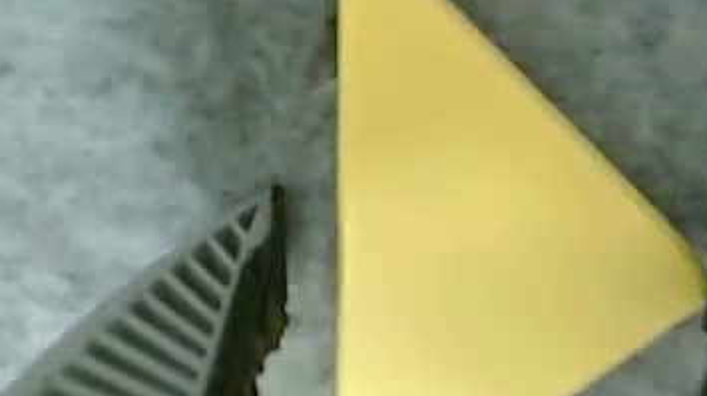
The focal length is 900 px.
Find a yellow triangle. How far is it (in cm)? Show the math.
Position in the image: (508, 271)
Edge pixels: (342, 227), (672, 229)
Span in the image = √((672 − 342)² + (229 − 227)²) = 330 px
Actual span ≈ 4.3 cm
Distance = focal length × actual span ÷ span in the image = 900 × 4.3 ÷ 330 = 11.7 cm
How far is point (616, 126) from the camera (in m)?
0.123
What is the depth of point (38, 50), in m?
0.118
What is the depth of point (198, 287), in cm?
10.4
